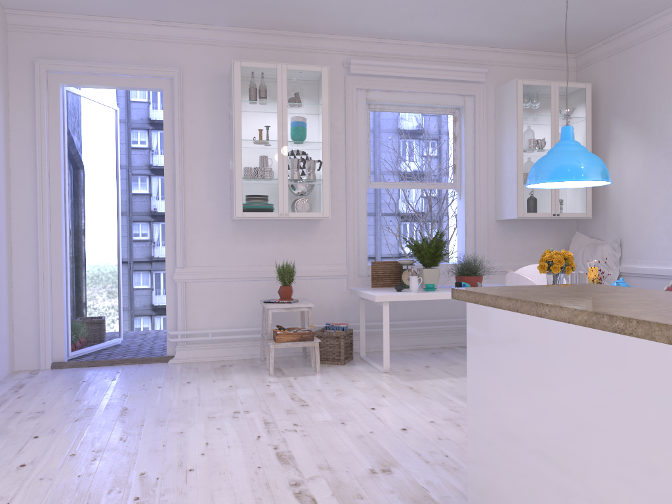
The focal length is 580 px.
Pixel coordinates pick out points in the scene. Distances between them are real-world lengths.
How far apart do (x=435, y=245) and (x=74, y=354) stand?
3.33 meters

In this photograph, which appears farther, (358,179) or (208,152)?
(358,179)

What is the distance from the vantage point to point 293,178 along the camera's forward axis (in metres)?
4.93

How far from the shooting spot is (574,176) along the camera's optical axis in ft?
12.4

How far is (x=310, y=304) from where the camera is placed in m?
4.79

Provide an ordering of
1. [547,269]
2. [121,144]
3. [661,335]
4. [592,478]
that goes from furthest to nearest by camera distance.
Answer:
[121,144], [547,269], [592,478], [661,335]

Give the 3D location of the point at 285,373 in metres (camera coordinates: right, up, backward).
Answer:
(-0.40, -0.96, -4.58)

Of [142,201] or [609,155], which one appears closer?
[609,155]

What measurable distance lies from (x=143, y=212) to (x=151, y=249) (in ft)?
1.76

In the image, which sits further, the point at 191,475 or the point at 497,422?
the point at 191,475

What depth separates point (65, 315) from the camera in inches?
196

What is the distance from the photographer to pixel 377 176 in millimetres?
5685

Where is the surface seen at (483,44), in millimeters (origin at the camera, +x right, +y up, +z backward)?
(1430, 2010, -5649)

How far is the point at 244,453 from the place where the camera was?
2853 mm

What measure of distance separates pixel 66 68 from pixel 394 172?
3046mm

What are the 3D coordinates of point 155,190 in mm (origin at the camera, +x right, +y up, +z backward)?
(-2549, 868, -8235)

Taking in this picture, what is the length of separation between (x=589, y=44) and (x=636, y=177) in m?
1.43

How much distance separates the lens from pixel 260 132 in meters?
4.86

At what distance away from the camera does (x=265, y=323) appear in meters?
5.06

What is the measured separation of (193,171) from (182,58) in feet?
3.23

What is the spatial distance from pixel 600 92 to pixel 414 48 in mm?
1885

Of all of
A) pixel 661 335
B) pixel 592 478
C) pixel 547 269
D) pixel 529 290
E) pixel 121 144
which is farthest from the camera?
pixel 121 144

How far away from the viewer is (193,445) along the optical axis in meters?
2.98
